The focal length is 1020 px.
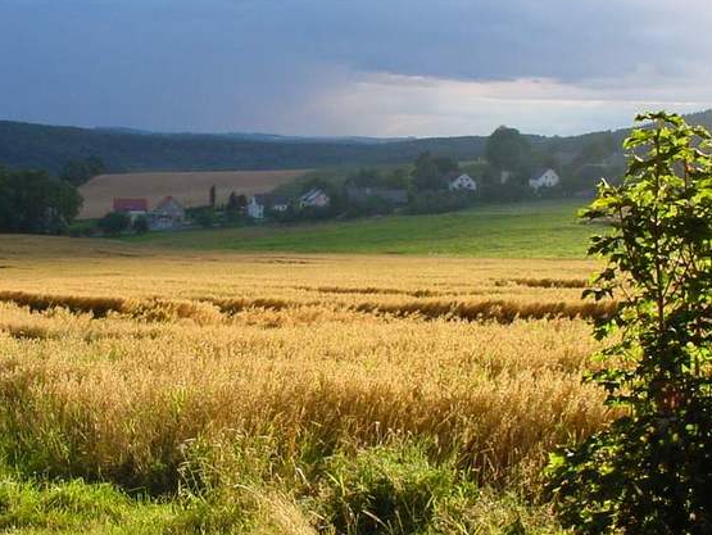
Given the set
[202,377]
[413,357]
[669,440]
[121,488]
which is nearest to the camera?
[669,440]

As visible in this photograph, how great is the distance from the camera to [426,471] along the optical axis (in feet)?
25.7

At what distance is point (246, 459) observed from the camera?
26.9ft

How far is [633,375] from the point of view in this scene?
5.04 meters

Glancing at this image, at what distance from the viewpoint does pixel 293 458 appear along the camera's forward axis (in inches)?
332

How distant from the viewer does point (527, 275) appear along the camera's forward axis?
46.4 meters

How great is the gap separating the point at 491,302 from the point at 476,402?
23.3 meters

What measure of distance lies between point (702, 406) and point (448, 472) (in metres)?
3.50

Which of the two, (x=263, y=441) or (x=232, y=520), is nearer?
(x=232, y=520)

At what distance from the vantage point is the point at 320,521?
7313 mm

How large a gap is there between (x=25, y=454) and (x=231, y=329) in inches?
563

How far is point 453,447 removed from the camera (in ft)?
29.2

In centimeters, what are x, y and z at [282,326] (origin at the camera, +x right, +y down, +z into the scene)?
(-186, 149, 2604)

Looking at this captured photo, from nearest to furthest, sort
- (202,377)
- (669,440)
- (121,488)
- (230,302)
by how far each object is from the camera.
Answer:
(669,440) < (121,488) < (202,377) < (230,302)

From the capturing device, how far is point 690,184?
497 cm

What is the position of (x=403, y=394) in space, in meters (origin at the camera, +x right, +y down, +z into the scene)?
(0.45, 1.21, 9.90)

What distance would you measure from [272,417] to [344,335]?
34.9ft

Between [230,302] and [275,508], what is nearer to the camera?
[275,508]

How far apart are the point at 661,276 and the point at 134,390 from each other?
20.8ft

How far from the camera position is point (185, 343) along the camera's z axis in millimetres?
17990

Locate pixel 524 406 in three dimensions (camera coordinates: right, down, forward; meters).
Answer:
(1.55, 1.28, 9.63)

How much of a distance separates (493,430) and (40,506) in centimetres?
395

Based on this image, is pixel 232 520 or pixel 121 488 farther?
pixel 121 488
